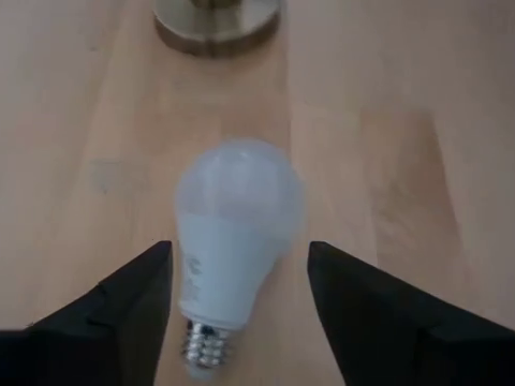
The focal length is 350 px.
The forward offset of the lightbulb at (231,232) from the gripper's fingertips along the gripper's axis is 3.9cm.
